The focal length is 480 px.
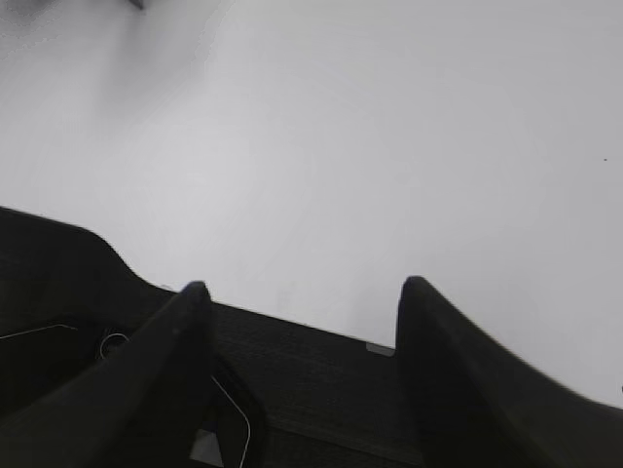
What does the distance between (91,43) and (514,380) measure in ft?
1.157

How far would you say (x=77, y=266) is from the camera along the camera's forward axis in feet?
3.196

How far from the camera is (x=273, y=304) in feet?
0.970

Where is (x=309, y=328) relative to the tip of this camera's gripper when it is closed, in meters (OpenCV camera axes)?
(-0.002, 0.044, 0.176)

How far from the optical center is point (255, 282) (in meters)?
0.299

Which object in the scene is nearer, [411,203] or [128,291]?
[411,203]

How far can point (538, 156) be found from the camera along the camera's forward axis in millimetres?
327

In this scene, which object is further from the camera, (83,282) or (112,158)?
(83,282)

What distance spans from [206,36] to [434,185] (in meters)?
0.191

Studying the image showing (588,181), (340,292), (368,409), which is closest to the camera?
(340,292)

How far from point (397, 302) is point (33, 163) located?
9.88 inches

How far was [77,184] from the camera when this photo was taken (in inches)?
12.22

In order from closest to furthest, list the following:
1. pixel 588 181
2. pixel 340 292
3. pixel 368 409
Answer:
pixel 340 292 → pixel 588 181 → pixel 368 409

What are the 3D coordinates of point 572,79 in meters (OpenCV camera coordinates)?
(0.185, -0.097, 0.343)

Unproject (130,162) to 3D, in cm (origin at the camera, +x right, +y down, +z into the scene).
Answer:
(-12.0, -3.5, 31.6)

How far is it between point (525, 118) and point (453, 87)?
5.4 cm

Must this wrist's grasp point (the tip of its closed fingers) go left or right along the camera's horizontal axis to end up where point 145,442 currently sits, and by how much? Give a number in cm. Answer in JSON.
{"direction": "left", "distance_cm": 2.4}

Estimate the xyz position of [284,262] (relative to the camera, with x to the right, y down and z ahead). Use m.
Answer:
(-0.018, 0.030, 0.302)

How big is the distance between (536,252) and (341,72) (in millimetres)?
178

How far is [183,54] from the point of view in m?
0.337

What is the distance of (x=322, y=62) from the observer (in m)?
0.340

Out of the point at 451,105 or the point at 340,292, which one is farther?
the point at 451,105

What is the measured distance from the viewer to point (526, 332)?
0.974 ft

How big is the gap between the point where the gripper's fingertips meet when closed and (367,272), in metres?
0.185

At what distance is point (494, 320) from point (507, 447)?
0.253 metres

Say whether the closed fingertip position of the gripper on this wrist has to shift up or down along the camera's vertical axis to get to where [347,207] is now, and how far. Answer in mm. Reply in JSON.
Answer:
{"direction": "up", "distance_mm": 31}

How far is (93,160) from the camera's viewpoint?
0.315 m
